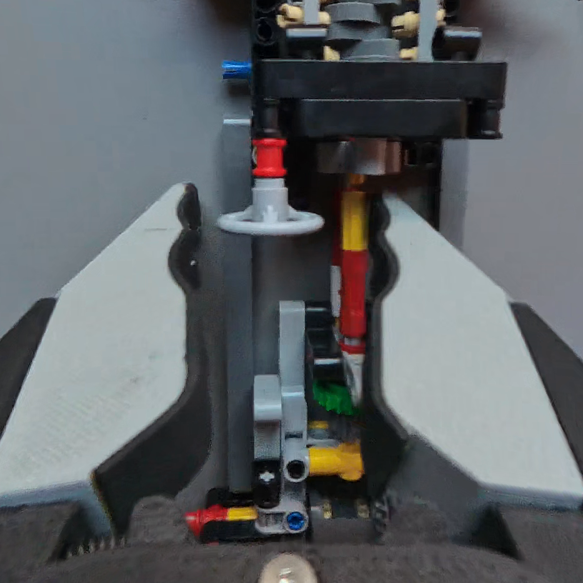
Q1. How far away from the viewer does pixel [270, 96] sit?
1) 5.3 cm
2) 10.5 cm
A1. 2

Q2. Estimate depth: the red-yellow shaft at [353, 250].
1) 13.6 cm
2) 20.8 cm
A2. 1

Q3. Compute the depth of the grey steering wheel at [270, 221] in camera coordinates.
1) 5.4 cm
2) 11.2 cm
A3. 2

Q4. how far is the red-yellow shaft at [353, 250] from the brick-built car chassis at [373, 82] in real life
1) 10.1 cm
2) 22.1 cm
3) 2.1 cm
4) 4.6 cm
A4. 4

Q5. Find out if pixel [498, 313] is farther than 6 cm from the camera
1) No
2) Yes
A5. 2

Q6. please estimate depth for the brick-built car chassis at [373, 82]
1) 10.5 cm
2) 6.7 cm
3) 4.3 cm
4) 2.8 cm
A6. 1

